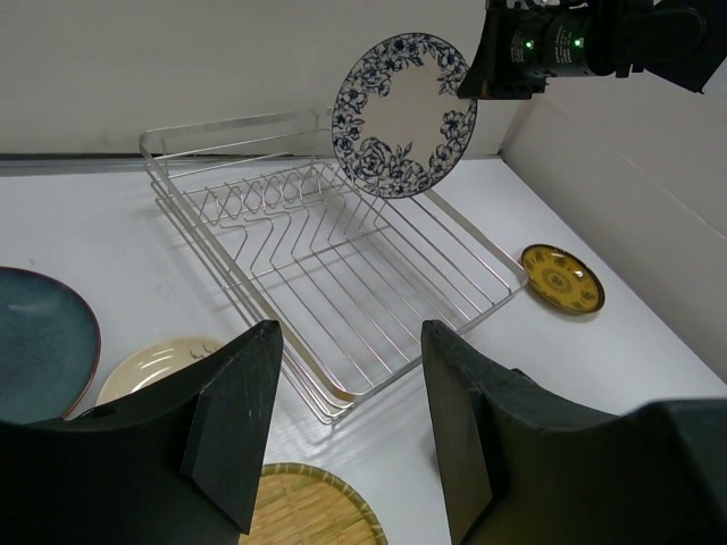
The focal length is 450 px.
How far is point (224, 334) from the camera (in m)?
0.49
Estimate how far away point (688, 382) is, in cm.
67.2
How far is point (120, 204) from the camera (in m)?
0.57
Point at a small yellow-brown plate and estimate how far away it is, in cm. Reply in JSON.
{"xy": [561, 278], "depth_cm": 74.8}
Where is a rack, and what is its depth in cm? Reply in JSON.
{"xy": [307, 252], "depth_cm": 61.3}
